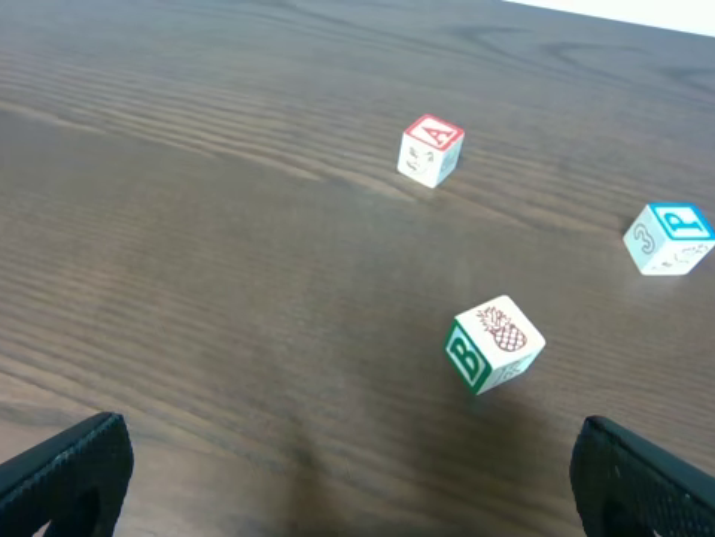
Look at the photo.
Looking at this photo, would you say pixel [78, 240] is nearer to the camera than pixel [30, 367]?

no

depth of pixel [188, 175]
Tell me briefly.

The z-distance from the camera to pixel [188, 175] is 31 centimeters.

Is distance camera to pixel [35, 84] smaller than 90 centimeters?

yes

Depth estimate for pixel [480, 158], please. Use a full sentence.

From the viewpoint of this photo, pixel [480, 158] is 34 centimeters away.

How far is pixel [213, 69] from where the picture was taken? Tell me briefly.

The camera depth at pixel [213, 69] is 39 centimeters.

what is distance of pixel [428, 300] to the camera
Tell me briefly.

Pixel [428, 300] has a depth from the camera of 26 centimeters.

